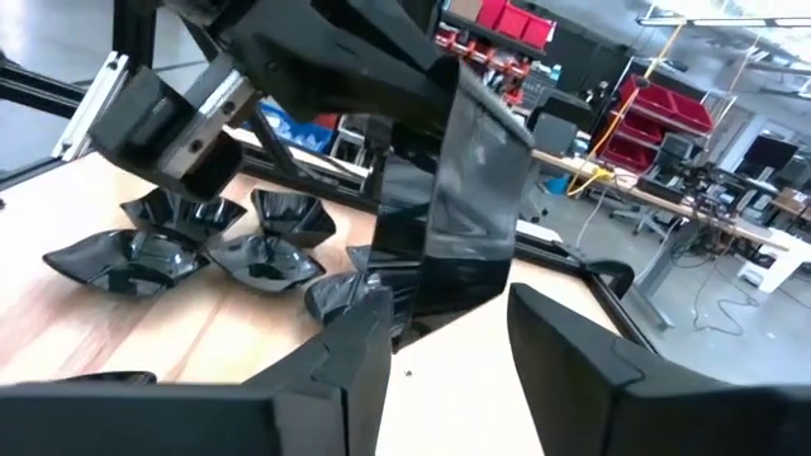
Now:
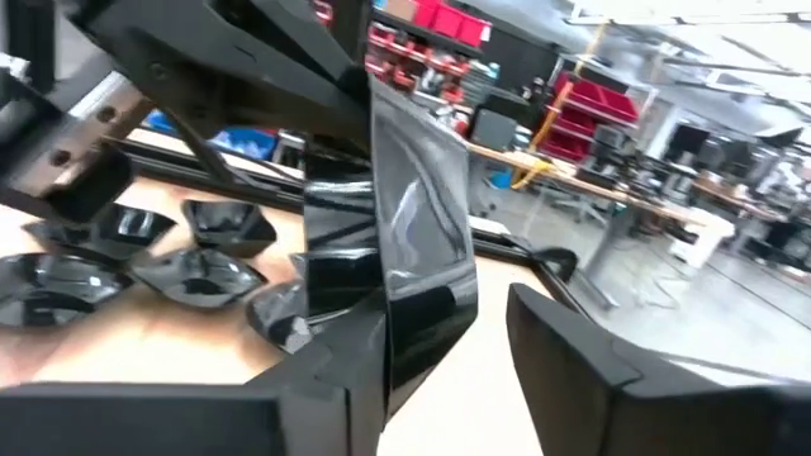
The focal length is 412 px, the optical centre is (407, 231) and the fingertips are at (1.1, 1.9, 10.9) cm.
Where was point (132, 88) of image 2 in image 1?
[248, 84]
